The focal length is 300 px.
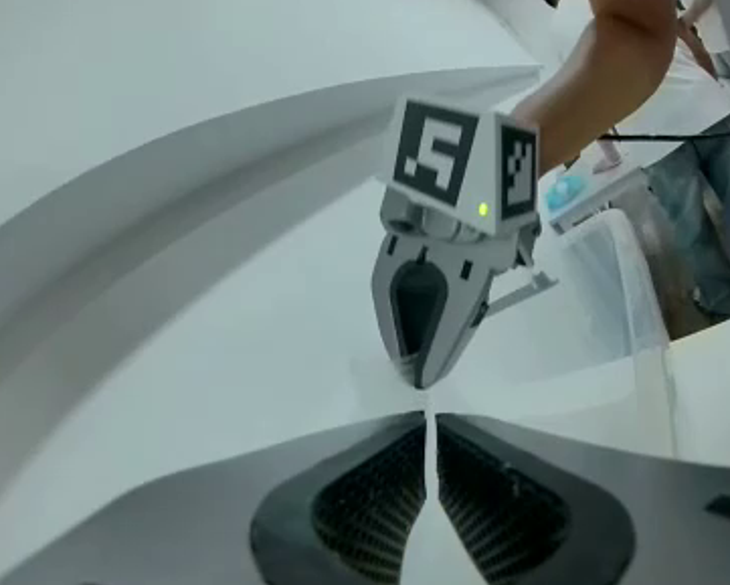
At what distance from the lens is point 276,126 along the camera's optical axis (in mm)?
502

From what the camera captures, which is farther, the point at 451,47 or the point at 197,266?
the point at 451,47

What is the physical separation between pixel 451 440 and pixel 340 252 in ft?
1.703

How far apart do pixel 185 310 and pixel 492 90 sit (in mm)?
1877

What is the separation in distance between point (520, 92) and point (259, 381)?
2447 millimetres

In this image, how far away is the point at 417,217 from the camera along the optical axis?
0.187 meters

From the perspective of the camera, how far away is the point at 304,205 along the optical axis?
0.588 meters

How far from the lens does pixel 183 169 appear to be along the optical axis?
0.413 metres

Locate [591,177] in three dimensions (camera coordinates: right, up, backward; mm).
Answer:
(921, 471, -975)

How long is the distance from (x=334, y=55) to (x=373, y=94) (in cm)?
14.3

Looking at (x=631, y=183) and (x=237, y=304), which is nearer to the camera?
(x=237, y=304)

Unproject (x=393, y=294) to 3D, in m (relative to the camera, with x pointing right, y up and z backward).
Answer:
(0.021, -0.002, -0.231)

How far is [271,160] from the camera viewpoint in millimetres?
586

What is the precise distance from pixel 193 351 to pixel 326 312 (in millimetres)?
216

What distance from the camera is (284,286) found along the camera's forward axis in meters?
0.517

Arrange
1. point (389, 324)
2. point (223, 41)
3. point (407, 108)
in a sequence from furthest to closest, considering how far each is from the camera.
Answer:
point (223, 41), point (389, 324), point (407, 108)

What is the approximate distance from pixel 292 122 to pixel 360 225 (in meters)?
0.246

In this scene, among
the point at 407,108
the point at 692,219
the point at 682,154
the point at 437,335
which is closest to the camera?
the point at 407,108

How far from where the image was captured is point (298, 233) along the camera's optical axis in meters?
0.563

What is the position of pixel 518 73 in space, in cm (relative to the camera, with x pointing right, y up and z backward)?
(111.1, 168.2, -177.6)

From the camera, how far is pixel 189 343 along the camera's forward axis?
0.422m

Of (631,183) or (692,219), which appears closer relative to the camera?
(692,219)

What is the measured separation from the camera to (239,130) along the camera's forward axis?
43.4 cm
